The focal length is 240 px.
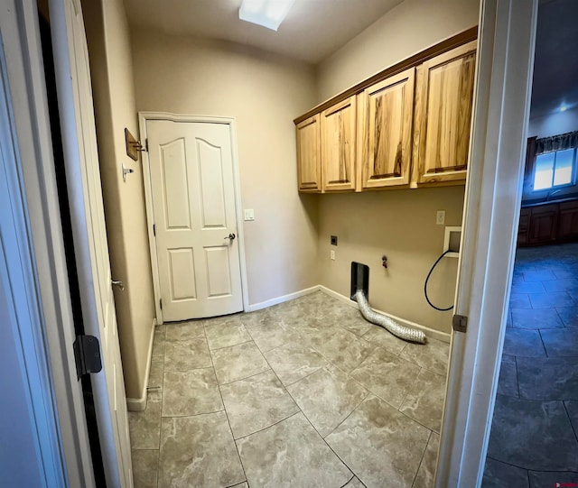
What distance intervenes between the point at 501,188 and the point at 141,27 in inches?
122

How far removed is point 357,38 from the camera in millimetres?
2449

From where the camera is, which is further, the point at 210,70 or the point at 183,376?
the point at 210,70

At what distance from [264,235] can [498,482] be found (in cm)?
253

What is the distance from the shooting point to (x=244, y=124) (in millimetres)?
2672

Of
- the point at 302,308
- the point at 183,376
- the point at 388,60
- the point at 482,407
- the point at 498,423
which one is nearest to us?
the point at 482,407

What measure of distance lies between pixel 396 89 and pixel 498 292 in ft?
5.81

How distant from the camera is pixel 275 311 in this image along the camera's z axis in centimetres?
292

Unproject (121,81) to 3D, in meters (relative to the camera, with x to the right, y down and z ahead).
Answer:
(-1.16, -1.12, 1.65)

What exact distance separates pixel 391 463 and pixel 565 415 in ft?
3.28

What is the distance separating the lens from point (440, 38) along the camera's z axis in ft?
6.04

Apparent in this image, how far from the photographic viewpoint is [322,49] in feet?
8.79

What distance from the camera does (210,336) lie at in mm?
2430

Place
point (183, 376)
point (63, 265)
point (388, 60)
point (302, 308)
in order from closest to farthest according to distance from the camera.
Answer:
point (63, 265)
point (183, 376)
point (388, 60)
point (302, 308)

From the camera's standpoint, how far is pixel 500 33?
639 millimetres

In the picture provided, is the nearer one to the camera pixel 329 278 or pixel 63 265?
pixel 63 265

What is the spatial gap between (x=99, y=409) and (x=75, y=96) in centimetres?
77

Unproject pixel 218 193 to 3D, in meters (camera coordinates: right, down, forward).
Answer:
(-0.78, -0.56, 2.64)

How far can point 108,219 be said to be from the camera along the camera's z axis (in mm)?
1383

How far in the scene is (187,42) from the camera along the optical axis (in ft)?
7.73

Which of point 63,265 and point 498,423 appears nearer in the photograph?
point 63,265

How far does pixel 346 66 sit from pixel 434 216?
191cm

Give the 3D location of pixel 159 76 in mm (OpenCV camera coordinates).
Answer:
(-1254, -1626, 2309)
